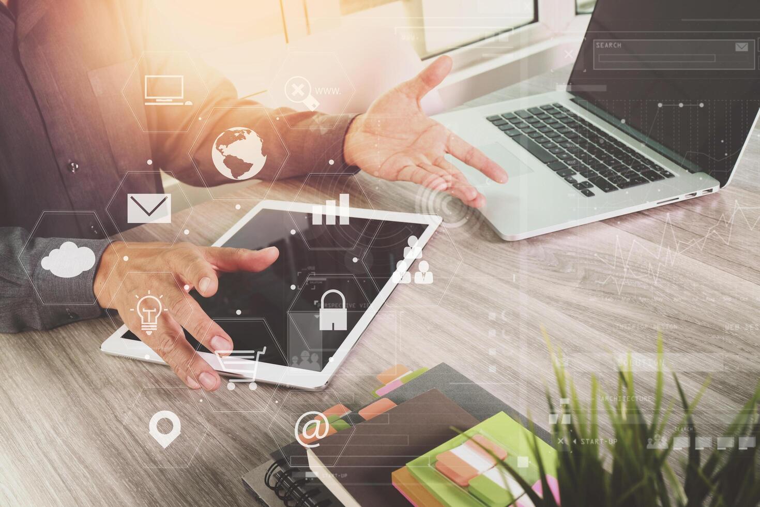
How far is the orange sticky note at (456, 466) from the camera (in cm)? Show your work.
Edge pixels: (437, 455), (470, 479)
True span ≈ 2.7 cm
Span in the image = sqrt((470 - 437)^2 + (479 - 455)^2) = 41 px
Focal length ≈ 530 px
Distance = focal length * true span / span in the image = 530 * 2.7 / 41 = 34.9 cm
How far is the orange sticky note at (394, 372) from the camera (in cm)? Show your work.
Edge pixels: (379, 381), (406, 366)
True span ≈ 2.8 cm
Span in the image = sqrt((406 - 379)^2 + (381 - 366)^2) = 31 px
Distance = focal length * true span / span in the image = 530 * 2.8 / 31 = 47.9 cm
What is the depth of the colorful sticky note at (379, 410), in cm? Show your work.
Edge pixels: (361, 416), (391, 401)
True span ≈ 2.8 cm
Span in the image = sqrt((391 - 361)^2 + (416 - 401)^2) = 34 px
Distance = focal length * true span / span in the image = 530 * 2.8 / 34 = 43.6 cm
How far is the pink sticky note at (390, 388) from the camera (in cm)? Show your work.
Edge pixels: (376, 394), (401, 380)
True span ≈ 2.5 cm
Span in the image = sqrt((401 - 376)^2 + (394 - 380)^2) = 29 px
Distance = focal length * true span / span in the image = 530 * 2.5 / 29 = 45.7 cm
